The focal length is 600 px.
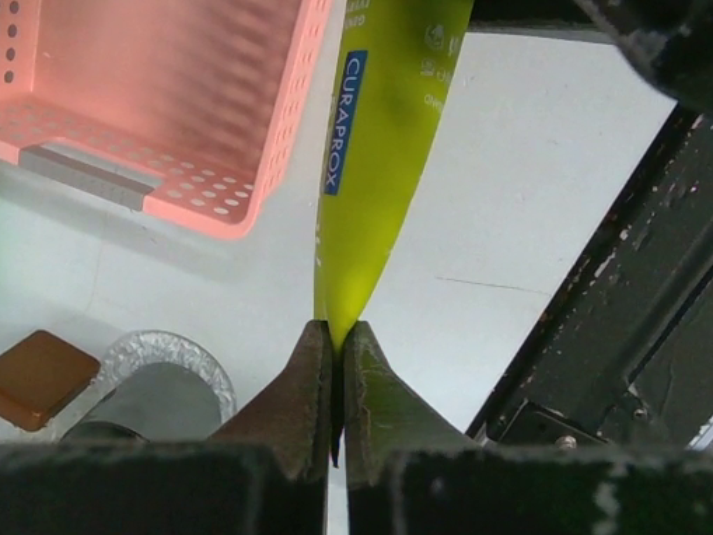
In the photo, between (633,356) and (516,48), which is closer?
(516,48)

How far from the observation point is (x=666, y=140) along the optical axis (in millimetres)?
354

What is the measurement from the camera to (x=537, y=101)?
0.359m

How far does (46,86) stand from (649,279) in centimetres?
42.1

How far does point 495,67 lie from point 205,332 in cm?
28.1

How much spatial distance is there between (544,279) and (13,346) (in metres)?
0.397

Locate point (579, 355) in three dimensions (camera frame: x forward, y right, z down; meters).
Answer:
(0.409, 0.150, 0.059)

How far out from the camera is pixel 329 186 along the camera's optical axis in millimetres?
132

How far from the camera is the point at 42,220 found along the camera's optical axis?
45.2 centimetres

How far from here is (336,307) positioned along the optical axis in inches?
5.16

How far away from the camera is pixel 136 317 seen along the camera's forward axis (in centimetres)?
46.8

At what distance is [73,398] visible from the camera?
18.07 inches

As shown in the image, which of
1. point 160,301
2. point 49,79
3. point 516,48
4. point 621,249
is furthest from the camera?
point 160,301

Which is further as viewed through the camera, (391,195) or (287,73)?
(287,73)

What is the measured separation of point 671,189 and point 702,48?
34.2cm

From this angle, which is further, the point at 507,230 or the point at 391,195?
the point at 507,230

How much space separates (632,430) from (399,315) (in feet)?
0.584

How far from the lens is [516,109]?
1.191 ft

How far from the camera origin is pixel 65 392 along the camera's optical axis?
44.5cm

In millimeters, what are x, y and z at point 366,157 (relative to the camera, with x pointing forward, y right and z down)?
(128, 2, -23)

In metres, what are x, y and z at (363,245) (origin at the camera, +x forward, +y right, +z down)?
(0.130, 0.001, -0.005)

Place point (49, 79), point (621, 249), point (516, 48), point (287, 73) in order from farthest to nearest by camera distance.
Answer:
point (49, 79), point (621, 249), point (516, 48), point (287, 73)

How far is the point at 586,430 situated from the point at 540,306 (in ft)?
0.327
